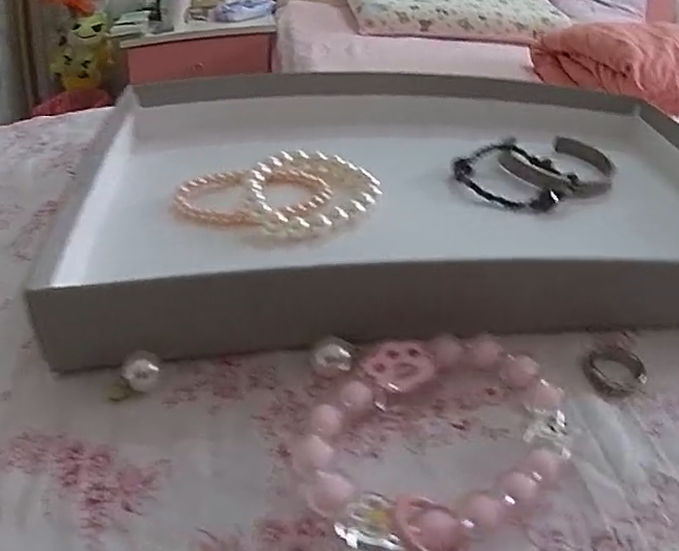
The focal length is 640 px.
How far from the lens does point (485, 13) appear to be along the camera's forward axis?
1.73m

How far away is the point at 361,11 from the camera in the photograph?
1758 mm

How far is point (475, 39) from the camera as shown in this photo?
1755 mm

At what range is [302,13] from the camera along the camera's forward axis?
189.9cm

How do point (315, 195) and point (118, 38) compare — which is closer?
point (315, 195)

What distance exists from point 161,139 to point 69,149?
0.205ft

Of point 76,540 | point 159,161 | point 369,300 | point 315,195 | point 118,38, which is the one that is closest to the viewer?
point 76,540

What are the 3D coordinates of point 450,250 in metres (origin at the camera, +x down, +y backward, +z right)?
(-0.011, -0.266, 0.046)

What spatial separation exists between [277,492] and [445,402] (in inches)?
2.42

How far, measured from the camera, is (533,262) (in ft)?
0.66

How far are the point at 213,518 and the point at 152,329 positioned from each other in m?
0.07

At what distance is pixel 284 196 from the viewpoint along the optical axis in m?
0.30

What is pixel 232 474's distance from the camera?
171 mm

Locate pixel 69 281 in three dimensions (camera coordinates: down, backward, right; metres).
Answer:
(-0.003, -0.231, -0.104)

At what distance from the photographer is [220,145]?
35.0cm

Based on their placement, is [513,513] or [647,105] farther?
[647,105]

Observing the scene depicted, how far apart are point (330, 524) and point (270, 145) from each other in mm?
237

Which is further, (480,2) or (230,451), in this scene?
(480,2)

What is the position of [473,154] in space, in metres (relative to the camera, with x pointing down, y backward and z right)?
(-0.065, -0.328, 0.067)

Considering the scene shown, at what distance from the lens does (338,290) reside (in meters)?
0.20

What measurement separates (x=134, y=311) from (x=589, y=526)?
15.0 cm

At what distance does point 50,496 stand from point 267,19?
1.92 metres

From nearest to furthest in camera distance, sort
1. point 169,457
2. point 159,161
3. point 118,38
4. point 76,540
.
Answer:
point 76,540 → point 169,457 → point 159,161 → point 118,38
